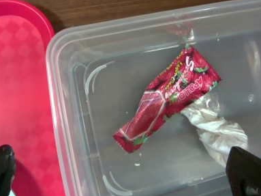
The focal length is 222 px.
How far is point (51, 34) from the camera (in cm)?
23.3
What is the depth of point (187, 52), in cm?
25.4
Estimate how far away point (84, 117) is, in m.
0.242
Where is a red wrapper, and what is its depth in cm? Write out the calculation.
Position in the image: (167, 99)
Edge pixels: (120, 146), (206, 60)
Size in the image = √((206 − 120)² + (146 − 60)²) = 122 px
Actual size ≈ 13.6 cm
Distance from the camera = focal length × actual size ÷ size in the image = 222 × 13.6 ÷ 122 = 24.7 cm
